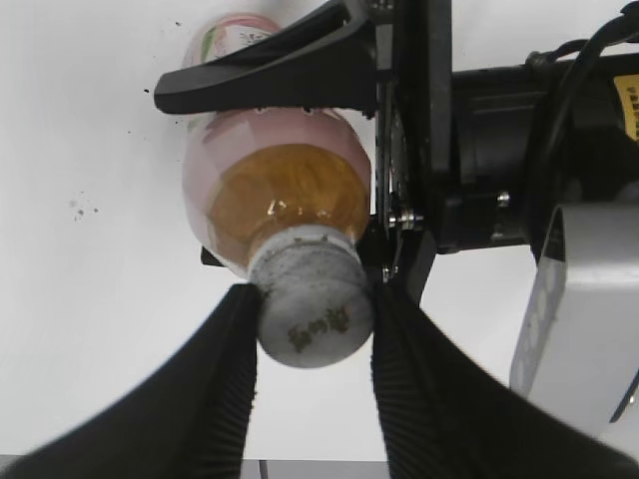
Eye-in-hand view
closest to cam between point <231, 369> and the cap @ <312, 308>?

Point <231, 369> is closest.

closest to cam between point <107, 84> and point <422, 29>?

Point <422, 29> is closest.

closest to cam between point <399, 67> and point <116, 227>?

Point <399, 67> is closest.

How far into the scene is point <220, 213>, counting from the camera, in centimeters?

Depth: 14.6cm.

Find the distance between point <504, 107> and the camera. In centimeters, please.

I'd say 15.1cm.

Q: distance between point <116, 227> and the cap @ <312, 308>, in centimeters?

I'd say 26.9cm.

